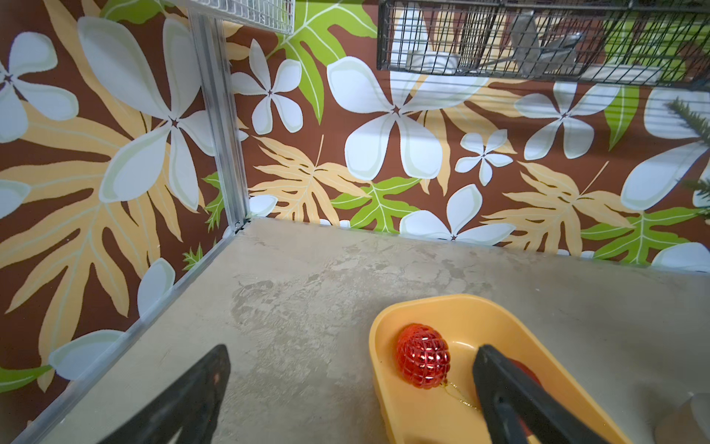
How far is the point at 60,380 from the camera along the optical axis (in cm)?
27.0

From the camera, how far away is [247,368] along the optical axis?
26.8cm

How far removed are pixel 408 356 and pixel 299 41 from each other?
1.505ft

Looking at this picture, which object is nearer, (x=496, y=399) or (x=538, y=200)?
(x=496, y=399)

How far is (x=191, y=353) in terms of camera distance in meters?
0.28

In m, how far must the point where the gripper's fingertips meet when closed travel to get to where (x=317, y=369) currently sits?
0.21

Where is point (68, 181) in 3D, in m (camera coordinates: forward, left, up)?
(0.260, 0.299, 0.037)

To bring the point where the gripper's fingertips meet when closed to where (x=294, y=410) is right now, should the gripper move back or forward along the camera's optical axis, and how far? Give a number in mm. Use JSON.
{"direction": "forward", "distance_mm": 142}

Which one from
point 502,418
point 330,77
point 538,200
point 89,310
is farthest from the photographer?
point 538,200

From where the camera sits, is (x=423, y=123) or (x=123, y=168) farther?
(x=423, y=123)

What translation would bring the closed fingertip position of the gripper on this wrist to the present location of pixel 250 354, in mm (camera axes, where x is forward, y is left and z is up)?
(185, 115, -92)

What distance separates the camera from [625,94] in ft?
1.26

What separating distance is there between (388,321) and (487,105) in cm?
37.2

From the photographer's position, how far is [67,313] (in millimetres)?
271

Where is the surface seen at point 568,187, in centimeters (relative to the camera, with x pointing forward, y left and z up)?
(45.8, -39.7, 5.5)

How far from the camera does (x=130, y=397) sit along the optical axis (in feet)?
0.78

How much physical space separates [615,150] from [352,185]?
0.46 m

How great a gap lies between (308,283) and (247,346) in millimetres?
115

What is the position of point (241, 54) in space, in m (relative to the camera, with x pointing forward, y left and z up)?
(0.433, 0.194, 0.269)

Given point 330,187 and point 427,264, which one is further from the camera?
point 330,187

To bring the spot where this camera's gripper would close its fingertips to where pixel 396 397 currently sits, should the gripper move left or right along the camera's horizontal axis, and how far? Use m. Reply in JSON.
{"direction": "right", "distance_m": 0.044}

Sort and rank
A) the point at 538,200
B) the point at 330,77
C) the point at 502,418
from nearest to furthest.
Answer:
1. the point at 502,418
2. the point at 330,77
3. the point at 538,200

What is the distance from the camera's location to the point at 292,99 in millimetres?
455

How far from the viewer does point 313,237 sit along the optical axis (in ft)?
1.58

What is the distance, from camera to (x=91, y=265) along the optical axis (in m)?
0.29

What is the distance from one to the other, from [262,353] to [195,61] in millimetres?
435

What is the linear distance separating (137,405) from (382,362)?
23.8 cm
